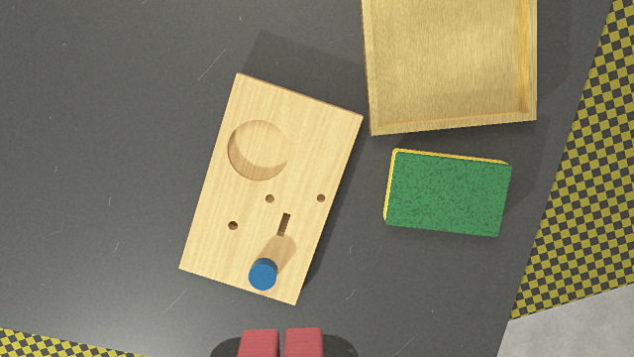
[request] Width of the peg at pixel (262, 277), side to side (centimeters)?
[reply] 2.6
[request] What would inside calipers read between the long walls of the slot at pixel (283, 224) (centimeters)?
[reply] 0.7
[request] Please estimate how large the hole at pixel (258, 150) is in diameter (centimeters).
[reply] 5.5
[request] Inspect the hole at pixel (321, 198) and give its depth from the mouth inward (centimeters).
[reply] 0.7
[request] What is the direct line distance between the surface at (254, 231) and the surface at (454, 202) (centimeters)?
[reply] 18.2
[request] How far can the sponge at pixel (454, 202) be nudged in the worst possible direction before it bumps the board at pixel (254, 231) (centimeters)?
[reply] 3.8
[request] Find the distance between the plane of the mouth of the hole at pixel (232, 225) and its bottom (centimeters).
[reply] 1.2
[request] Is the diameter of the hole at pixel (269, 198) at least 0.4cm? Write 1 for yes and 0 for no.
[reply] 1
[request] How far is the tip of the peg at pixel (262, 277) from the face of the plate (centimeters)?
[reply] 1.5
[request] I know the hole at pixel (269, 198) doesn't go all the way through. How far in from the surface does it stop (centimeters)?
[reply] 0.7
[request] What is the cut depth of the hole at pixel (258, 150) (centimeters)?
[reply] 0.7
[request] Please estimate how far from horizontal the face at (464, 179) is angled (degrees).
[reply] 0
